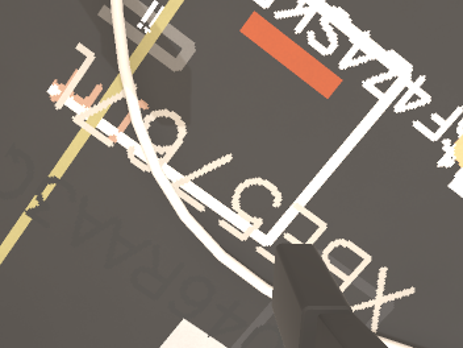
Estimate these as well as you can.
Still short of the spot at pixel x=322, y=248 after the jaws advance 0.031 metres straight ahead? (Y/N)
Y.
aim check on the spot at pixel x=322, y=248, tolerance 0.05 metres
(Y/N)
N.
